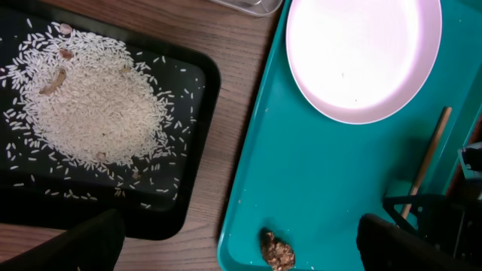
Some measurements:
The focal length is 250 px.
> If the plate at (364, 42) were knocked straight sideways toward the farther of the photo's left and right edges, which edge would it head for, right or left?
Left
> With pixel x increasing to the right, is the plate at (364, 42)'s x-coordinate minus the image centre's x negative or positive?
Positive
